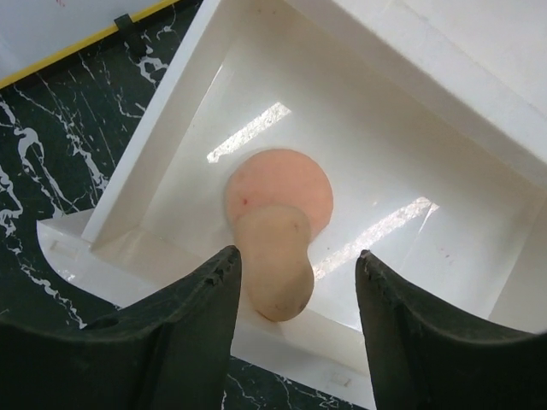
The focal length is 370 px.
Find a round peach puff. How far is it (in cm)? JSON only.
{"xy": [282, 181], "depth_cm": 20.1}
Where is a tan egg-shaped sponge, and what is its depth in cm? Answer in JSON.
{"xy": [276, 269], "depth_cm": 16.6}
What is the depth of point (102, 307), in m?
0.340
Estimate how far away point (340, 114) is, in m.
0.216
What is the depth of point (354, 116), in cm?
21.7
